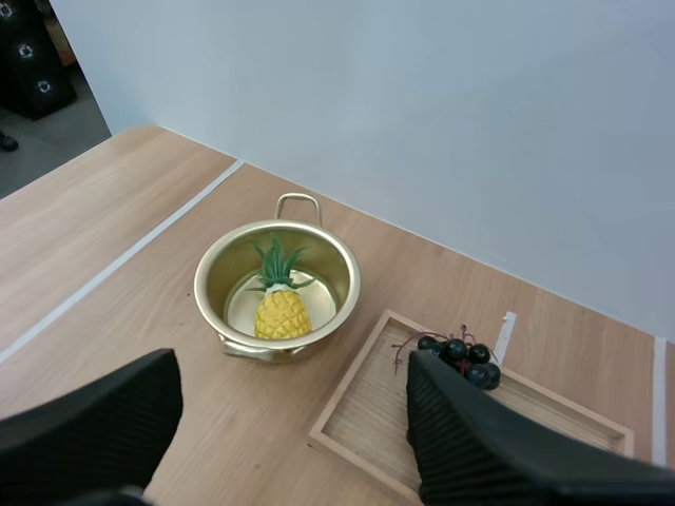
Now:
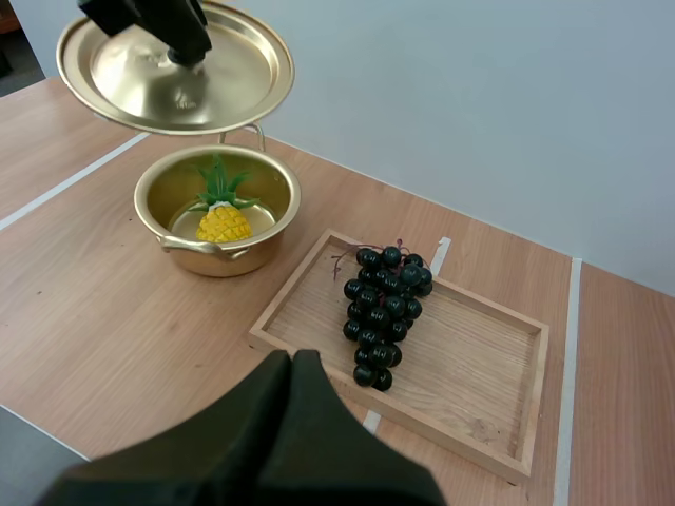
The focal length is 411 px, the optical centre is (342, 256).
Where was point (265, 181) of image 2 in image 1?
[321, 255]
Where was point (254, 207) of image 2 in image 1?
[311, 284]
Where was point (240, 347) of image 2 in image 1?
[299, 445]
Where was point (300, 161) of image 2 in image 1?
[354, 223]
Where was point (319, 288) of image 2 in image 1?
[378, 377]
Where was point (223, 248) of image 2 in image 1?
[282, 348]
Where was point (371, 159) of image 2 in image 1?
[430, 223]
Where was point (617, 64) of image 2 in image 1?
out of view
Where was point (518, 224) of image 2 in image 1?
[591, 297]
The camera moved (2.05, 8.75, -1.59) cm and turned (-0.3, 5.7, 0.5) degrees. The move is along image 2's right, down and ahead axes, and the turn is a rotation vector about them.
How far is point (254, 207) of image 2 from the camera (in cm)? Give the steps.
In image 1: (311, 284)
Lens distortion: small
Without the rotation = (311, 284) rotated by (0.3, -5.7, -0.5) degrees = (270, 283)
Disparity in y = 283 − 207 = 76 px
Pixels from centre = 283 − 256 = 27 px
Depth = (focal length × move down − pixels from centre × move ahead) ÷ disparity = (411 × 8.75 − 27 × (-1.59)) ÷ 76 = (3596.25 − (-42.93)) ÷ 76 = 3639.18 ÷ 76 = 47.9 cm
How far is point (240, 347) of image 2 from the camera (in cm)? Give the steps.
In image 1: (299, 445)
Lens distortion: small
Without the rotation = (299, 445) rotated by (0.3, -5.7, -0.5) degrees = (259, 446)
Disparity in y = 446 − 347 = 99 px
Pixels from centre = 446 − 256 = 190 px
Depth = (focal length × move down − pixels from centre × move ahead) ÷ disparity = (411 × 8.75 − 190 × (-1.59)) ÷ 99 = (3596.25 − (-302.1)) ÷ 99 = 3898.35 ÷ 99 = 39.4 cm
